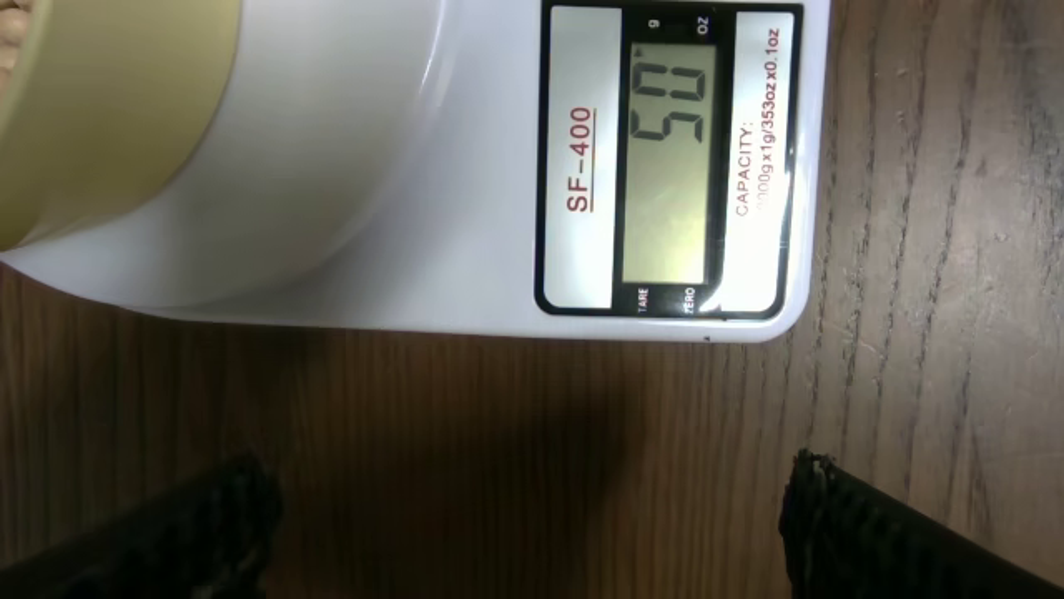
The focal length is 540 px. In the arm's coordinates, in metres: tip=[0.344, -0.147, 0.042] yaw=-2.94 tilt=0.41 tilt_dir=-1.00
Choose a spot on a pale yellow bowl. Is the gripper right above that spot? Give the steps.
Pale yellow bowl: at (117, 89)
Where the gripper would land: (561, 411)
Gap right in the image ≈ -0.058 m
Gap up in the image ≈ 0.065 m
Image right, in the arm's axes = (cos(yaw), sin(yaw)) = (cos(-2.94), sin(-2.94)) = (-0.980, -0.200)
Image up, in the arm's axes = (-sin(yaw), cos(yaw)) = (0.200, -0.980)
Move = gap right * image right + gap up * image up = -0.058 * (-0.980, -0.200) + 0.065 * (0.200, -0.980) = (0.070, -0.052) m
New position = tip + move = (0.344, -0.147) + (0.070, -0.052) = (0.414, -0.199) m
Length of the move = sqrt(0.070^2 + (-0.052)^2) = 0.087 m
Lined up (within 0.02 m)? 0.087 >= 0.02, so no
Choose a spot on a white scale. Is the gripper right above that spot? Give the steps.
White scale: at (486, 167)
Where the gripper would land: (561, 411)
Gap right in the image ≈ -0.015 m
Gap up in the image ≈ 0.061 m
Image right, in the arm's axes = (cos(yaw), sin(yaw)) = (cos(-2.94), sin(-2.94)) = (-0.980, -0.200)
Image up, in the arm's axes = (-sin(yaw), cos(yaw)) = (0.200, -0.980)
Move = gap right * image right + gap up * image up = -0.015 * (-0.980, -0.200) + 0.061 * (0.200, -0.980) = (0.027, -0.057) m
New position = tip + move = (0.344, -0.147) + (0.027, -0.057) = (0.371, -0.204) m
Length of the move = sqrt(0.027^2 + (-0.057)^2) = 0.063 m
Lined up (within 0.02 m)? 0.063 >= 0.02, so no
